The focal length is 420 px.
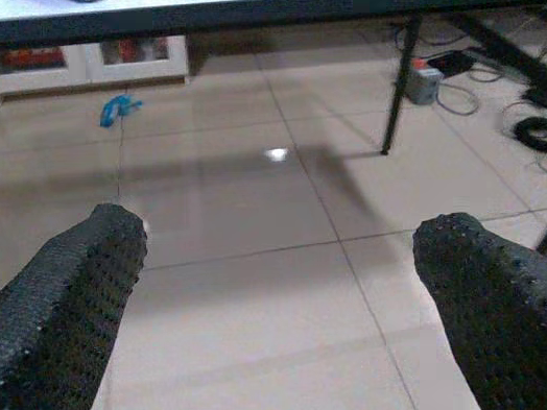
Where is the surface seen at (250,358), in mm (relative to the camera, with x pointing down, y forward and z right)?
(310, 858, -49)

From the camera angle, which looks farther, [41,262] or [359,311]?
[359,311]

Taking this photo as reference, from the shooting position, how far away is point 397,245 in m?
1.068

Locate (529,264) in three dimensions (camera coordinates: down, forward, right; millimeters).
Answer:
(10, 75, 44)

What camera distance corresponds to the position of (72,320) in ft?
0.214

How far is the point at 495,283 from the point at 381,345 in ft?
2.861

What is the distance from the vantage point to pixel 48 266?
0.068 meters

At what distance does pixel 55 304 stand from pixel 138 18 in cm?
30.5

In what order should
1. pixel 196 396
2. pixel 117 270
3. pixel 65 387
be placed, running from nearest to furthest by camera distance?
pixel 65 387 → pixel 117 270 → pixel 196 396

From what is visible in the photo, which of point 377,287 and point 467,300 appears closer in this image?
point 467,300

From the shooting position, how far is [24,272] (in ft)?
0.219

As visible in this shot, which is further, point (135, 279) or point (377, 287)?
point (377, 287)

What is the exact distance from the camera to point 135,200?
1.171 meters

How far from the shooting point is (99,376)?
3.00 inches

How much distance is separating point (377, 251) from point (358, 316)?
0.191 metres

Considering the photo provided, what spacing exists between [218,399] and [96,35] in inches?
27.55

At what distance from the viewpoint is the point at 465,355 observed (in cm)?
8.7

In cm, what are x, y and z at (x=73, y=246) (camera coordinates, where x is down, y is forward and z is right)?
(0.8, 7.4, -3.6)

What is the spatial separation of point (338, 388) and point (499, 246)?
822 millimetres

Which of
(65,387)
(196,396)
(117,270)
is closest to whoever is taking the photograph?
(65,387)

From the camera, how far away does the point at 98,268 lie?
75 millimetres

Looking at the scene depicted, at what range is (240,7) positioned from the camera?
327mm

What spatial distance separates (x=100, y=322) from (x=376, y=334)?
0.897 metres
